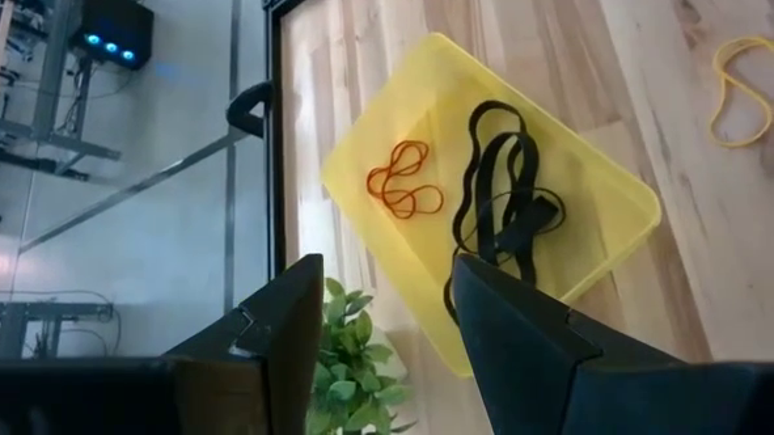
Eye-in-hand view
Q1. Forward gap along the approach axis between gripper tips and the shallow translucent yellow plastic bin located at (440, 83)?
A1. 35.5 centimetres

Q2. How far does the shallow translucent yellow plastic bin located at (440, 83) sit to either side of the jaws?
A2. Right by 7.4 centimetres

